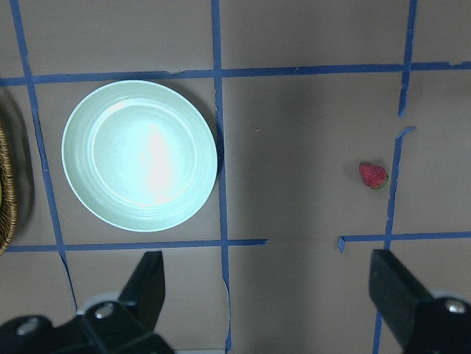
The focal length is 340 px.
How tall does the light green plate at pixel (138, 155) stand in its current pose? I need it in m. About 0.022 metres.
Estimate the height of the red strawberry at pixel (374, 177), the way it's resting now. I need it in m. About 0.027 metres.
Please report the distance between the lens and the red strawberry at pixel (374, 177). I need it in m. About 0.452 metres.
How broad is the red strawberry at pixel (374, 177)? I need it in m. About 0.033 metres.
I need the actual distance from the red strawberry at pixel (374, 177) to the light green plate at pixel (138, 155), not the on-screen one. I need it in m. About 0.314 metres.
